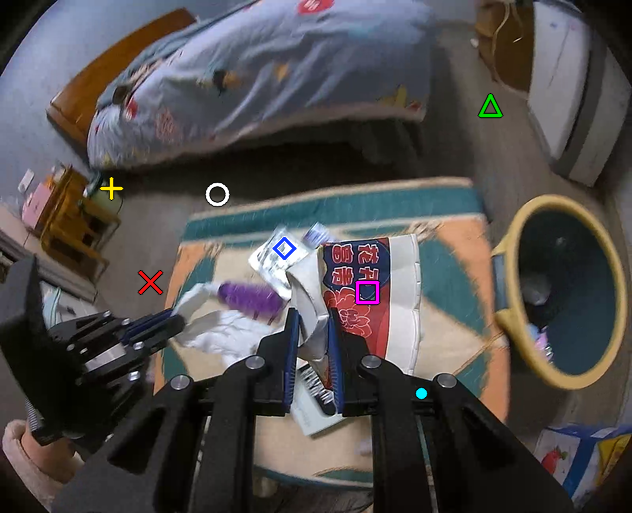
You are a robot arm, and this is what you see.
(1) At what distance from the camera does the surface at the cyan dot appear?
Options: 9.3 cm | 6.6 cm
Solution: 6.6 cm
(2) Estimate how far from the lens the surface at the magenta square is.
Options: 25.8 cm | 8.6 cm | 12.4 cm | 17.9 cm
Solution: 12.4 cm
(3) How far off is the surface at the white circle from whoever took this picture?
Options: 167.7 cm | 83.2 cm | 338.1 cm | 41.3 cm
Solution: 83.2 cm
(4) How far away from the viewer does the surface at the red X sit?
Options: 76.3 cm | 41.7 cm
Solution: 76.3 cm
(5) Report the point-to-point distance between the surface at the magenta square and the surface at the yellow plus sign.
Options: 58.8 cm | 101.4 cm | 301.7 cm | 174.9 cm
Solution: 174.9 cm
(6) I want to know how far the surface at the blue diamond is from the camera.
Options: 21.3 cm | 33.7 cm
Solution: 33.7 cm
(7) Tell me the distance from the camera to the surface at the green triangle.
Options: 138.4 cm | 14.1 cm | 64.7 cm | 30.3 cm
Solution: 64.7 cm
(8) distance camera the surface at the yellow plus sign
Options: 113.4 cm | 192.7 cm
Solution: 113.4 cm
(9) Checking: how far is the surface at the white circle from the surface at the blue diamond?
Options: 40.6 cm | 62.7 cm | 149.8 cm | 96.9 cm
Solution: 62.7 cm
